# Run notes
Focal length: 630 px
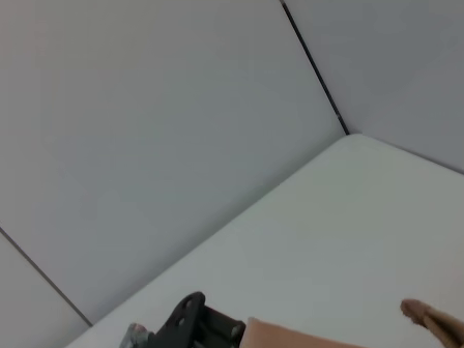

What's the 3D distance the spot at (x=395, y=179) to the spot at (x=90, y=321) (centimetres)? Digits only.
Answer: 39.5
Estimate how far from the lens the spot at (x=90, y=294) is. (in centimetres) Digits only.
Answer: 74.4
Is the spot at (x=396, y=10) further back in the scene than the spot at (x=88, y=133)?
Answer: no
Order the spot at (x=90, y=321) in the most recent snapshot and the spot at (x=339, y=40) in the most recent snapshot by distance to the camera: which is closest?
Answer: spot at (x=339, y=40) in the most recent snapshot
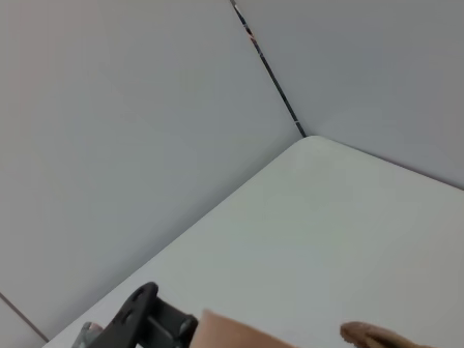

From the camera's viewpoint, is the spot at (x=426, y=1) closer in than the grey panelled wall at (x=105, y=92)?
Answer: yes
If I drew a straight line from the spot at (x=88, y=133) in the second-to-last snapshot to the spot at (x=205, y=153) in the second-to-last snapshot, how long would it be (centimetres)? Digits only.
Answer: 13.9
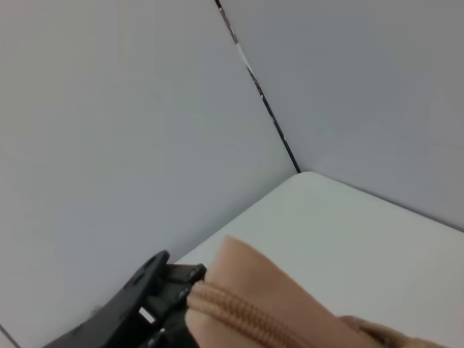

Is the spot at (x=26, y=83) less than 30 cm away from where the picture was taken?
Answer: no
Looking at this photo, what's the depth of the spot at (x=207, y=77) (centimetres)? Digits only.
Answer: 73.7
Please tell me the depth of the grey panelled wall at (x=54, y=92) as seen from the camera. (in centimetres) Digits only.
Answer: 66.4
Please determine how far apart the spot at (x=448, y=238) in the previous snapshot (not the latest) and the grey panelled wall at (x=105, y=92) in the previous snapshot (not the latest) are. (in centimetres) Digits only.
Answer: 38.0
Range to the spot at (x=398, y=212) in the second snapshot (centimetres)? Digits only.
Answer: 59.4
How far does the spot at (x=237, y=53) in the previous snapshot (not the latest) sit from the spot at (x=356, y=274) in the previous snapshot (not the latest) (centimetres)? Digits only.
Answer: 31.0
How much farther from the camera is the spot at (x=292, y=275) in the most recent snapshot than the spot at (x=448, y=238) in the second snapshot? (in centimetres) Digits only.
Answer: 10.0
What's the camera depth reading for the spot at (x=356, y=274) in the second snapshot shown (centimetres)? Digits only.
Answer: 55.7
